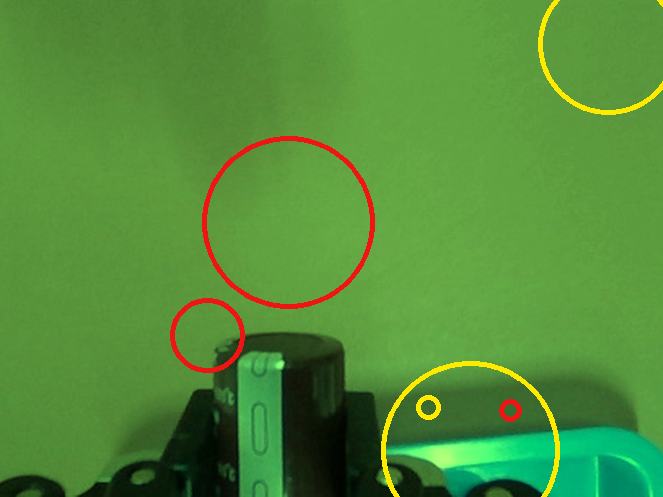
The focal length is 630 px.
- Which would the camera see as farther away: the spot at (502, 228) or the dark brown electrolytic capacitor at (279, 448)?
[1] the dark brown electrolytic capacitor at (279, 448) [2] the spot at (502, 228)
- 2
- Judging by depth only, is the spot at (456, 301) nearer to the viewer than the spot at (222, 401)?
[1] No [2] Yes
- 1
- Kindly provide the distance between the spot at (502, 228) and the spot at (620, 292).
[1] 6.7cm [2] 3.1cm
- 1
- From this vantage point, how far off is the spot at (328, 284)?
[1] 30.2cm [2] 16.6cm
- 1
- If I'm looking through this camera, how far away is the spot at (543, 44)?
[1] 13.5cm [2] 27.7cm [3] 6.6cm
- 2
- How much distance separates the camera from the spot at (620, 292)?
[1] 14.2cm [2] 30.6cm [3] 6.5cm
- 2
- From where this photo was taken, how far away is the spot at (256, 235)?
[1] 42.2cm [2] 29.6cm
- 2
